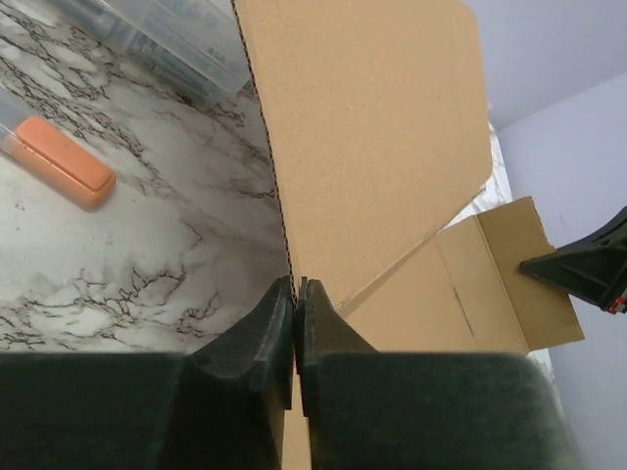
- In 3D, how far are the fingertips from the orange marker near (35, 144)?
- 14.1 centimeters, roughly.
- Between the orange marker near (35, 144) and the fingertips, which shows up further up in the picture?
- The orange marker near (35, 144) is further up in the picture.
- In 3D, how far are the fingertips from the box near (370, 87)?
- 12.7 centimeters, roughly.
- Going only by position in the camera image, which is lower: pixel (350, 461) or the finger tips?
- In the camera image, pixel (350, 461) appears lower than the finger tips.
